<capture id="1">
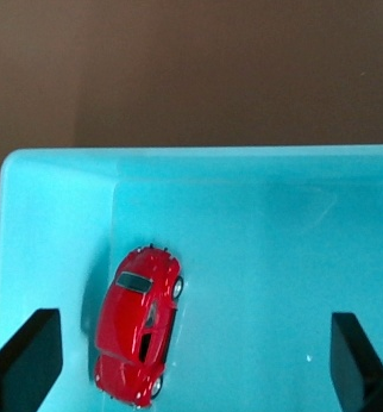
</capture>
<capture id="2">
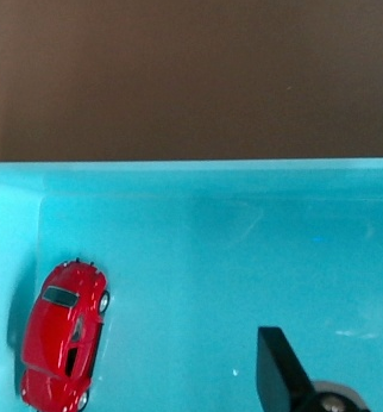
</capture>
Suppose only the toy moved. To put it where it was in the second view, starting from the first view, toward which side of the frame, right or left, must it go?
left
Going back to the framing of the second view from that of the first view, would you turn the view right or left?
right
